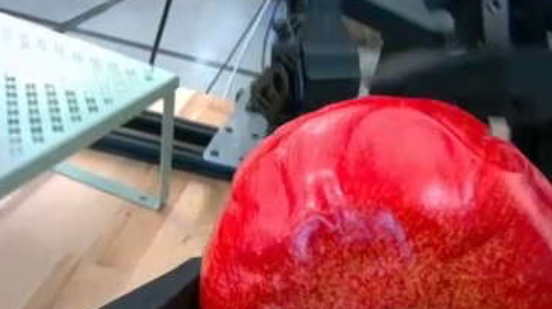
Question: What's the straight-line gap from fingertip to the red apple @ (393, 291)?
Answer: 1.4 inches

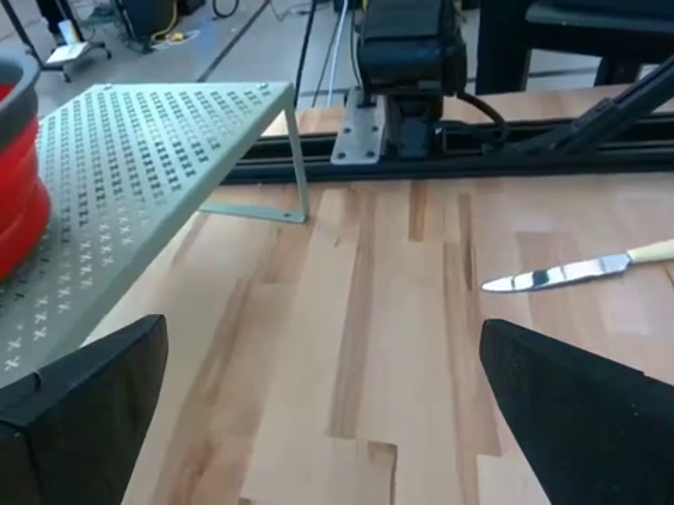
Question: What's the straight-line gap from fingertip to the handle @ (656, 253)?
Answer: 13.4 inches

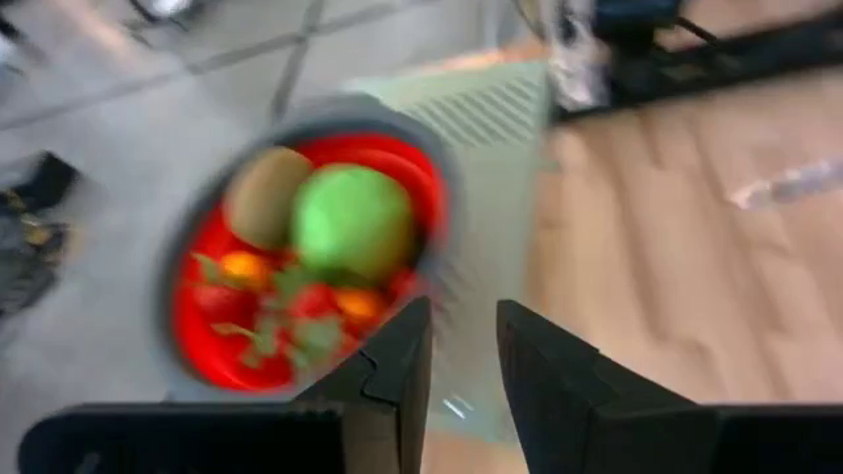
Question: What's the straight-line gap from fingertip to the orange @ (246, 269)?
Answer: 8.2 inches

